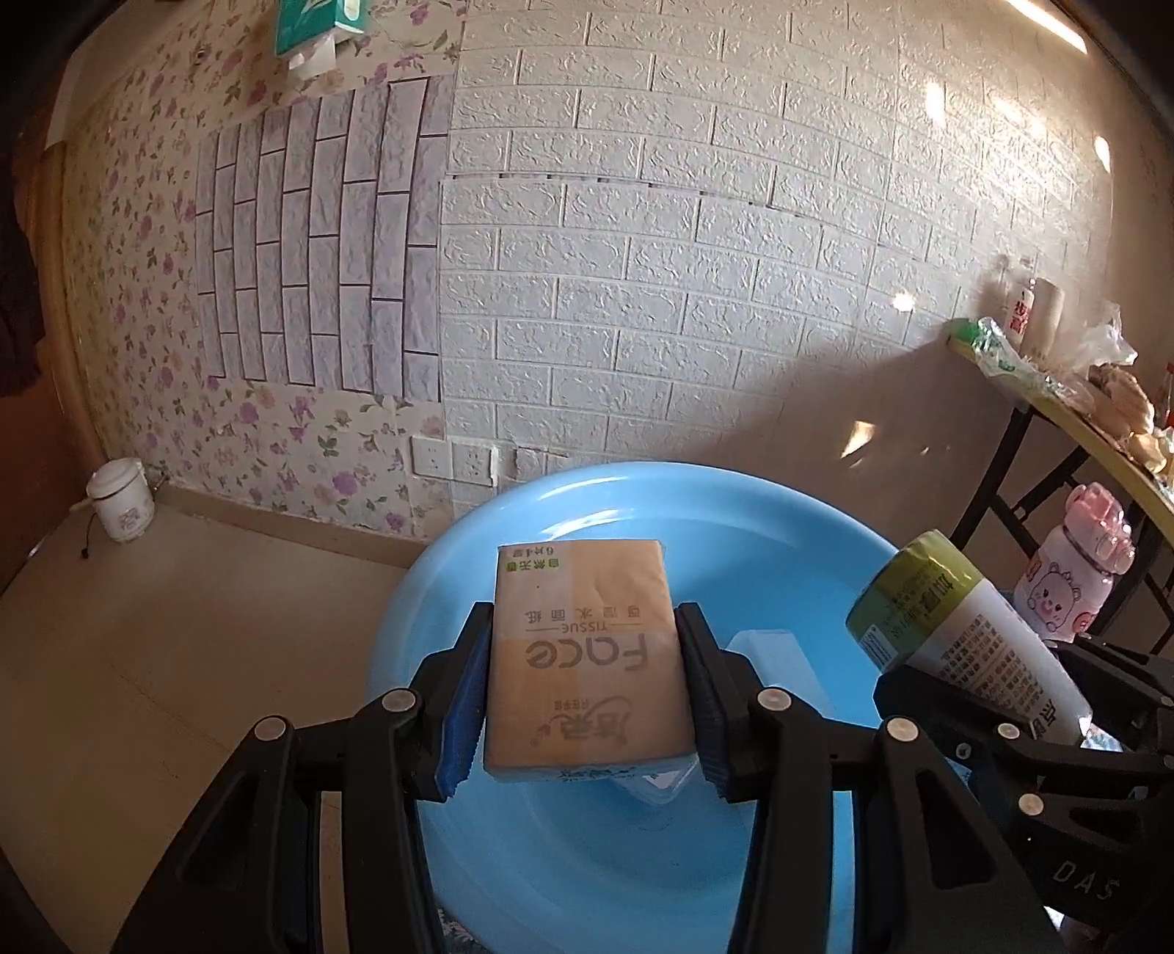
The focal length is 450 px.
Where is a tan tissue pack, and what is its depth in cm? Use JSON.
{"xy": [588, 654], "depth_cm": 9.9}
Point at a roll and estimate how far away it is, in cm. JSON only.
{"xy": [962, 624], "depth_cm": 8.9}
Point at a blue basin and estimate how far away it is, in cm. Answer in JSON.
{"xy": [771, 507], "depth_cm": 24.5}
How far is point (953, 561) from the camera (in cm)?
10.2
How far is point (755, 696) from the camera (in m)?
0.076
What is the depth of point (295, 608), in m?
0.906
